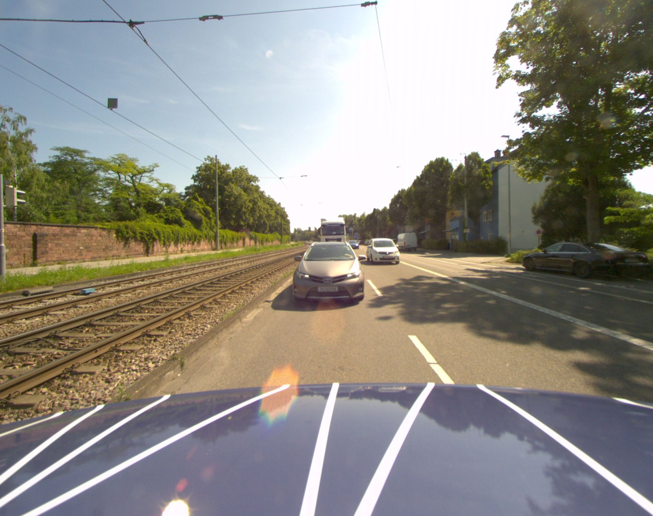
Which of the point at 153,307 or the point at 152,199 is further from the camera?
the point at 152,199

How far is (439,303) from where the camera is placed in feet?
22.7

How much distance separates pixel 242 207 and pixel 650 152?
47.2 meters

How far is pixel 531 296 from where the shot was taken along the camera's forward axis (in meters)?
7.55

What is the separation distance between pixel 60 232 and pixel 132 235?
4.86 m

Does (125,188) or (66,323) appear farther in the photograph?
(125,188)

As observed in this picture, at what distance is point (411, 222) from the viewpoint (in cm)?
5363

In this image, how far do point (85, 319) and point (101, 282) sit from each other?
16.6ft

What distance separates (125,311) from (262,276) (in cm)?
585

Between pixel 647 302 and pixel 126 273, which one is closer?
pixel 647 302

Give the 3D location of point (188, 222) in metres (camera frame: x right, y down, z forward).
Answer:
(-13.82, -3.60, 28.67)

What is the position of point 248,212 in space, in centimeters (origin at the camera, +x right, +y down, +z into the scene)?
(-1373, -805, 4994)

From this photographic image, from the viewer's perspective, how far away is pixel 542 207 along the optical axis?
64.2ft

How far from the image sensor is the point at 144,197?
143ft

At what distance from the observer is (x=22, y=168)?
26391mm

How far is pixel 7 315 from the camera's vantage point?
6.89m

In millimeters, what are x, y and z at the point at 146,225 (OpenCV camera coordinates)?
(-13489, -2490, 21565)

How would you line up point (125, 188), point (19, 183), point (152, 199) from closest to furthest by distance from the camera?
point (19, 183) < point (125, 188) < point (152, 199)

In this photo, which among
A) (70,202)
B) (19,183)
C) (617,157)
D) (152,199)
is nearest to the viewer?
(617,157)

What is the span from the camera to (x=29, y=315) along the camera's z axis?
6.82 metres

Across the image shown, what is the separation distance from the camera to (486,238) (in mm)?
32884

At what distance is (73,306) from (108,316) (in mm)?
1768

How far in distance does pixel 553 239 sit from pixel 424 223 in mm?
36923
